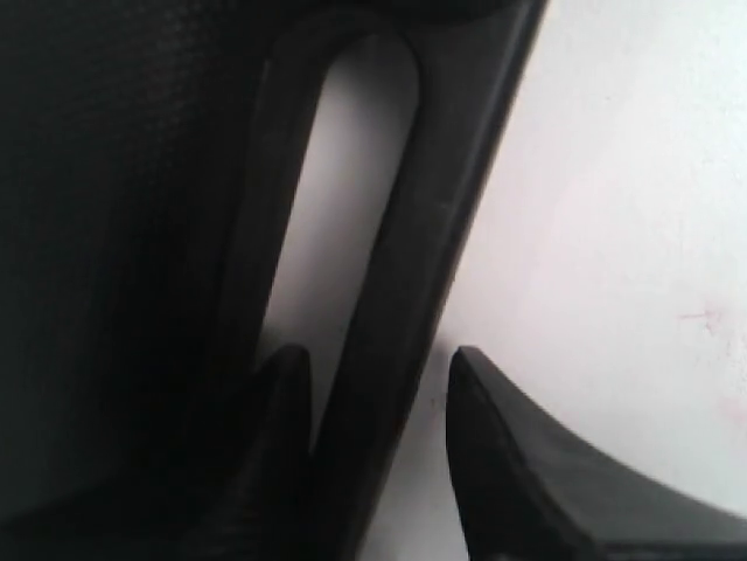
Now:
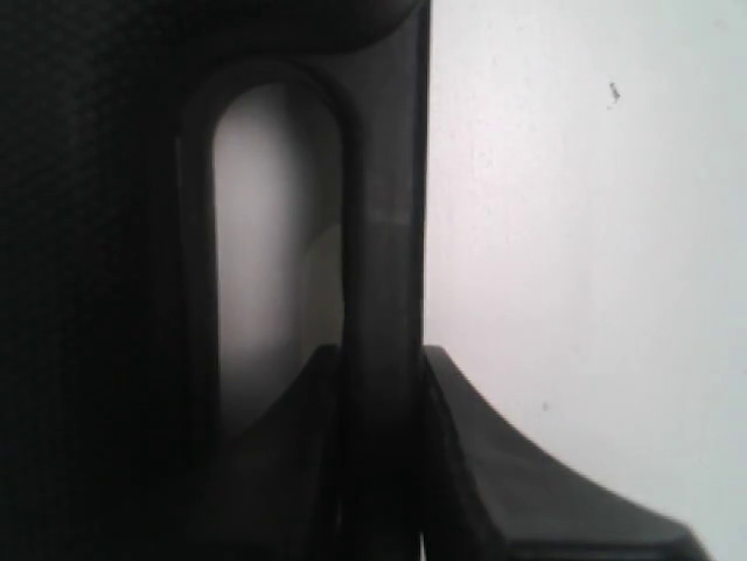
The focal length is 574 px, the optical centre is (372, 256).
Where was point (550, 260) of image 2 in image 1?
out of view
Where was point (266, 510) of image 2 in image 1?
on the gripper
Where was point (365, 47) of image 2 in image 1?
moved
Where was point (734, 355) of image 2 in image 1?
out of view
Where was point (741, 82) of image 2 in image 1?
out of view
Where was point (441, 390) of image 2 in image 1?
on the gripper
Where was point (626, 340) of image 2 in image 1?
out of view
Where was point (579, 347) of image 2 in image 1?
out of view
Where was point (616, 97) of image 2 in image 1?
out of view
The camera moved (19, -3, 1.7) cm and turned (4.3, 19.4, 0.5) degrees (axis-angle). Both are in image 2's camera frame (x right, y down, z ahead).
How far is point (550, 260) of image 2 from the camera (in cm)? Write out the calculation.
Same point in image 1: out of view, so can't triangulate
Estimated depth ≈ 13.3 cm
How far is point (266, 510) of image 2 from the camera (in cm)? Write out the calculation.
Same point in image 1: it moves with the camera, so can't triangulate
Estimated depth ≈ 5.9 cm
